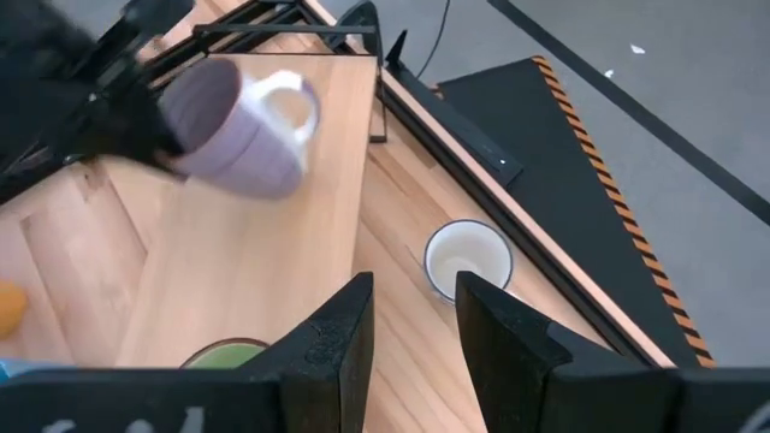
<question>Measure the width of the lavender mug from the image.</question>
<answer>~11.0 cm</answer>
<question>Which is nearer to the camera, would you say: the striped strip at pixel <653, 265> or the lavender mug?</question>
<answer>the lavender mug</answer>
